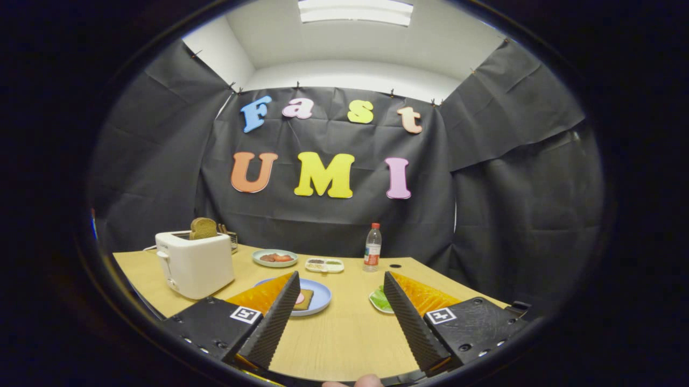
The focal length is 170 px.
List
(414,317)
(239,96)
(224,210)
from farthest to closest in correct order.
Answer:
(239,96), (224,210), (414,317)

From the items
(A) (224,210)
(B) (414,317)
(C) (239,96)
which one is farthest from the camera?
(C) (239,96)

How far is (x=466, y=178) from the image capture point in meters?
0.961

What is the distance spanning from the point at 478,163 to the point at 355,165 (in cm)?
80.5

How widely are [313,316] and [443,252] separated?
1050 millimetres

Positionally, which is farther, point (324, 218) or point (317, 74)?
point (317, 74)

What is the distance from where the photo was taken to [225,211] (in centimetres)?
89.3

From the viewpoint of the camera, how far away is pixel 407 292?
0.329 feet

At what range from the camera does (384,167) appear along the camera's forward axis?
1.087m

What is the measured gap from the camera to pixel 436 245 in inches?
40.30

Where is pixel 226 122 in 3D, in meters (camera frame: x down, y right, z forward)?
(-0.656, -0.938, 0.943)

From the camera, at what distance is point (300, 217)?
0.991m

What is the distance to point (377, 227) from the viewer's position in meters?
0.677

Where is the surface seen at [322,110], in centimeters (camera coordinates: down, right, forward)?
(-72.4, -20.1, 110.2)

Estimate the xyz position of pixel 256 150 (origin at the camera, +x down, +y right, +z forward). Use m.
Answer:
(-0.361, -0.632, 1.014)

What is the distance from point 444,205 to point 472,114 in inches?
30.67

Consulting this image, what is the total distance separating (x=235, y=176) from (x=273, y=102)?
0.718 metres

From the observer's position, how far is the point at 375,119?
1.128 m

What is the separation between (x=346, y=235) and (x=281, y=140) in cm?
83.6

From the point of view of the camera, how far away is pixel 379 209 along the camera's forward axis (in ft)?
3.455

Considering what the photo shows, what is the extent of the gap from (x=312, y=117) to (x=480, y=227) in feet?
4.537

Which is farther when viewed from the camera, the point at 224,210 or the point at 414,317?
the point at 224,210
